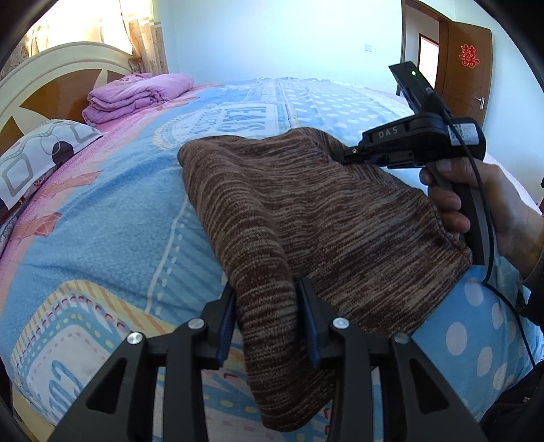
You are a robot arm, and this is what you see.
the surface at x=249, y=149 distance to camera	19.9 centimetres
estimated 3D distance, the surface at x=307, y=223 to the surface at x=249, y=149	10.7 centimetres
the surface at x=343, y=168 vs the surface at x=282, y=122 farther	the surface at x=282, y=122
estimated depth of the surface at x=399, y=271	12.4 centimetres
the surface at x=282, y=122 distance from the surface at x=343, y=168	24.1 centimetres
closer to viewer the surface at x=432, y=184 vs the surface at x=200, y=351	the surface at x=200, y=351
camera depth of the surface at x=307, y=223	14.2 centimetres
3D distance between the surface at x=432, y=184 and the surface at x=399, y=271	10.1 centimetres
